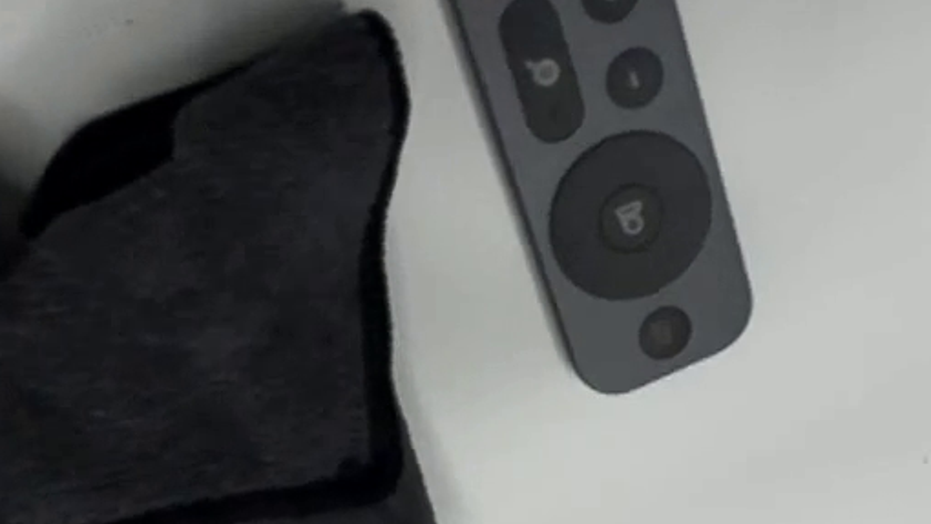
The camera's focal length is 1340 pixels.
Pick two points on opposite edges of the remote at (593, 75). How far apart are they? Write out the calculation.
True size ≈ 4.8 cm
Edges: (484, 105), (687, 50)
Apparent size = √((687 − 484)² + (105 − 50)²) = 210 px
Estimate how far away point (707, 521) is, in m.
0.354
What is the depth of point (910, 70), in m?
0.316
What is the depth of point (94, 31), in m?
0.278
